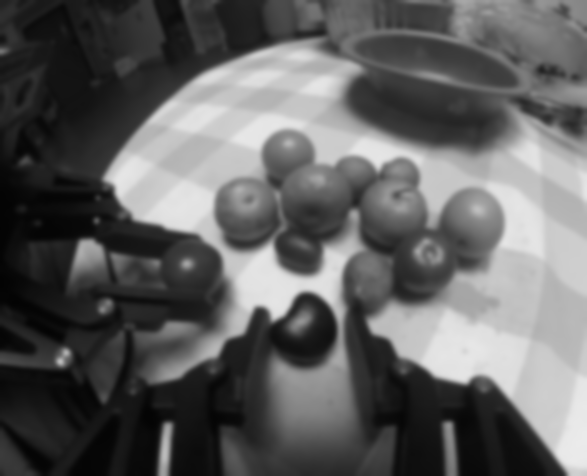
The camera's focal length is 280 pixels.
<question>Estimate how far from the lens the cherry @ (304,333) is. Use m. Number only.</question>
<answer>0.106</answer>
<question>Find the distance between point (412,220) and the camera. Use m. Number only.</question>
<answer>0.126</answer>
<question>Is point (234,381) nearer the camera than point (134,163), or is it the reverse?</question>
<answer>point (234,381)</answer>
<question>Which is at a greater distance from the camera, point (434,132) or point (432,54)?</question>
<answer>point (432,54)</answer>
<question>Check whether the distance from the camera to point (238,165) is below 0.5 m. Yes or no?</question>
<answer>yes</answer>
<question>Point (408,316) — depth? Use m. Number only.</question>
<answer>0.120</answer>
